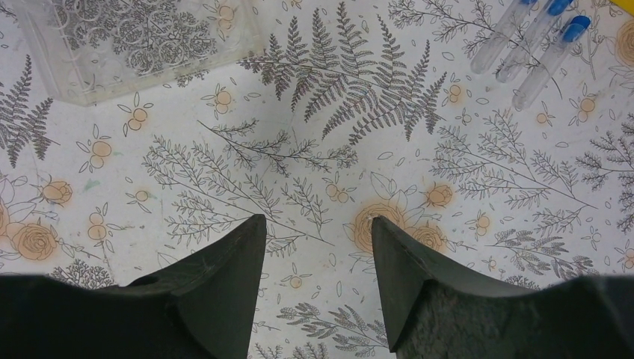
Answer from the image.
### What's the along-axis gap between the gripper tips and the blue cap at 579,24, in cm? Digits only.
17.3

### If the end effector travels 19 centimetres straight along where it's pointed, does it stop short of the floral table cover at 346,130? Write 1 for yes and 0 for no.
0

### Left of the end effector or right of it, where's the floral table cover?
right

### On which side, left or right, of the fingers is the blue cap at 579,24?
right

